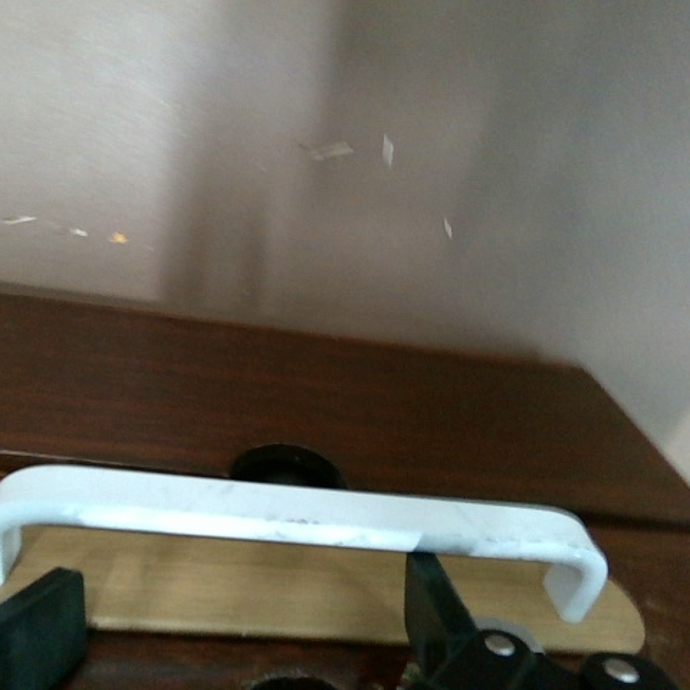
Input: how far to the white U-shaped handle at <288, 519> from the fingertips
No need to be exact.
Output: approx. 41 mm
